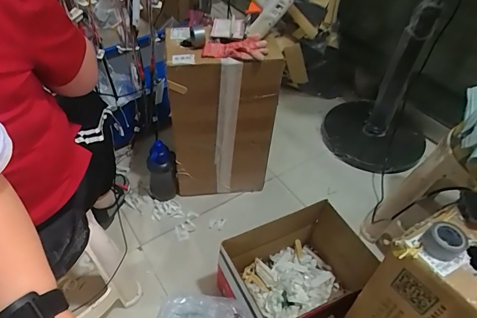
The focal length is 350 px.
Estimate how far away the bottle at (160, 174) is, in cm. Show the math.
Edge pixels: (158, 139), (162, 201)
Physical size ≈ 22.4 cm
Size in pixels = √((162 - 158)² + (201 - 139)²) = 62 px
Distance from the camera = focal length × physical size / size in pixels = 350 × 22.4 / 62 = 126.5 cm
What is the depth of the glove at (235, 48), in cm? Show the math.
Edge pixels: (203, 47), (267, 48)
Physical size ≈ 17.7 cm
Size in pixels = √((267 - 203)² + (48 - 47)²) = 64 px
Distance from the camera = focal length × physical size / size in pixels = 350 × 17.7 / 64 = 96.8 cm
